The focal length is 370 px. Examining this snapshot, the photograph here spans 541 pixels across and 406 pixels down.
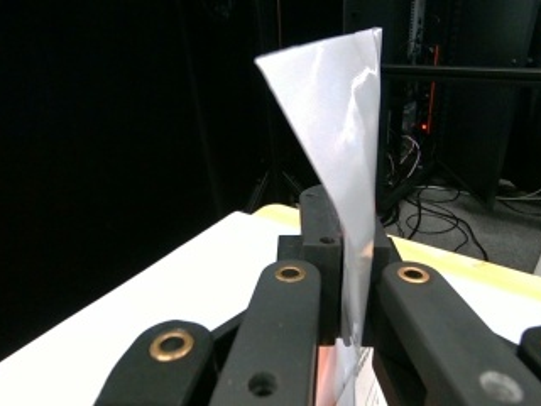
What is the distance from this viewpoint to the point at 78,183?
1063 millimetres

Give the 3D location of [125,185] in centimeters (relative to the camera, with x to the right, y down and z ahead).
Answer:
(-44.3, -5.5, 117.2)

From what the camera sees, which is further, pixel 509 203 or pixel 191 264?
pixel 509 203

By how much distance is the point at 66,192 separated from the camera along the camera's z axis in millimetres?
1041

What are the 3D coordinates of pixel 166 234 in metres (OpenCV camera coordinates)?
(-0.363, 0.111, 1.329)

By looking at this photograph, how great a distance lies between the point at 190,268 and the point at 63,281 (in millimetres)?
798

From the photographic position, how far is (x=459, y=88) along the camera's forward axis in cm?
159.6

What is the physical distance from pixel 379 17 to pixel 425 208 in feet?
2.939

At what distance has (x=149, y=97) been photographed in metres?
1.164

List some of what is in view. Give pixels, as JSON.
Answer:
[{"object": "silvery packet", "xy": [347, 144]}]

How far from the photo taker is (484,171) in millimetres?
1469

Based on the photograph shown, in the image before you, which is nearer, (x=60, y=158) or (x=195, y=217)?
(x=60, y=158)

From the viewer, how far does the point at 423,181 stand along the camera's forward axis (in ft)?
6.190

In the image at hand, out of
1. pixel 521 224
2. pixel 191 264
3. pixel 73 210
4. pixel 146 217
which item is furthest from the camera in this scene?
pixel 521 224

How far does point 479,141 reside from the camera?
4.844 ft

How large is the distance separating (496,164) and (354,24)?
773 millimetres

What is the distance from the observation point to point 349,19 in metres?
1.239

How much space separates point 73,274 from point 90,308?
2.532ft
